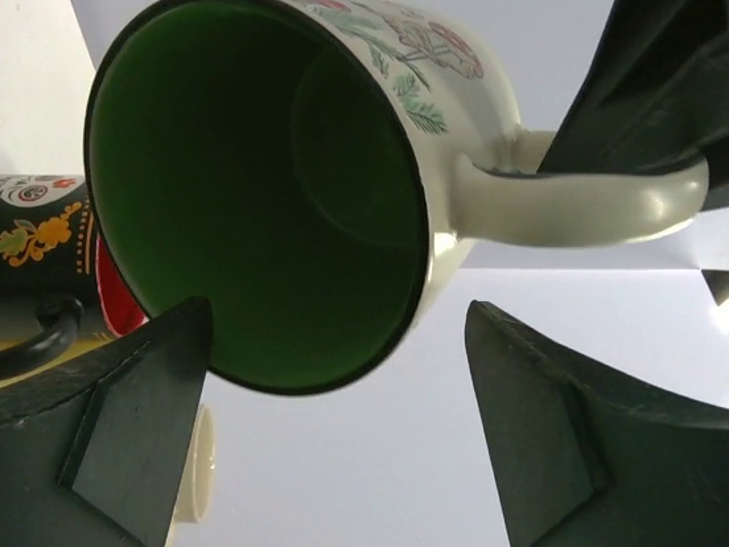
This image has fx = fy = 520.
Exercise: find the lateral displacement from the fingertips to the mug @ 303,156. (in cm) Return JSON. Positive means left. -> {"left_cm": 1.4}
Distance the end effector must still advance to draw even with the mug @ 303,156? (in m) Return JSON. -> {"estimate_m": 0.071}
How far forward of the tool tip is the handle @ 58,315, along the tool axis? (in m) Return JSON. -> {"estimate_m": 0.063}
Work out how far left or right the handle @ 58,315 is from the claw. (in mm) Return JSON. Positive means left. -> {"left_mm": 149}
